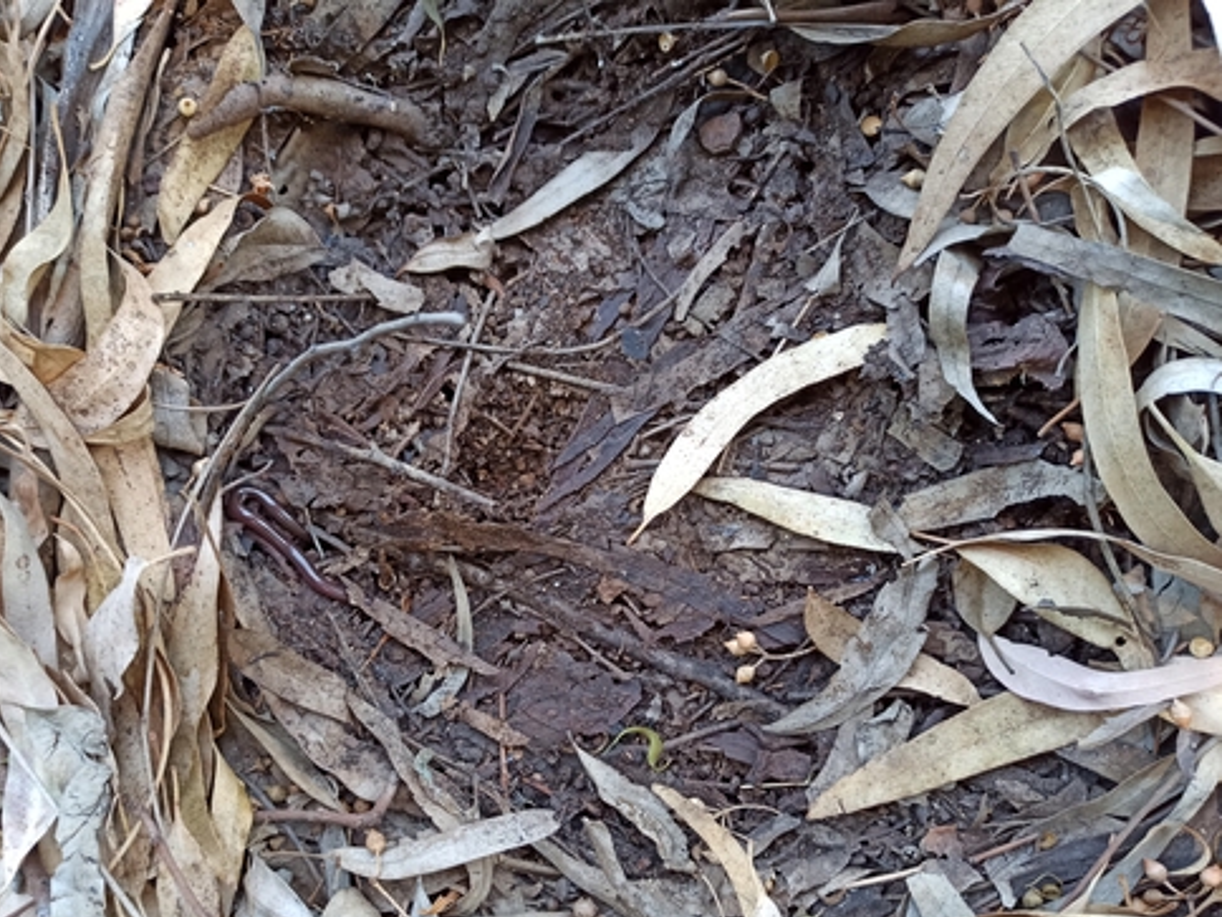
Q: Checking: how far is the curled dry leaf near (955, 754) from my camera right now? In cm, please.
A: Looks like 51.7 cm.
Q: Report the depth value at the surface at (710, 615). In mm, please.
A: Roughly 540 mm.
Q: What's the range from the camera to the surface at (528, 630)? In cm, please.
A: About 55.2 cm from the camera.
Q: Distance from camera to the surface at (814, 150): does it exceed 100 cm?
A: No
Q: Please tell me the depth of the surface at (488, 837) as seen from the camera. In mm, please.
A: Roughly 523 mm from the viewpoint.
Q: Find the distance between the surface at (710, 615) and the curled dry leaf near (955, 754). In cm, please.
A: ~9.6 cm
